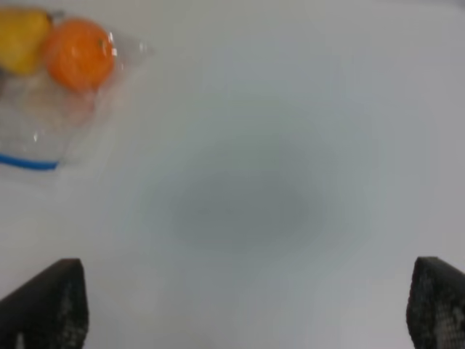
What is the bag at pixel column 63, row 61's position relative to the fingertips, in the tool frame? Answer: Left 187 mm, up 6 mm, forward 400 mm.
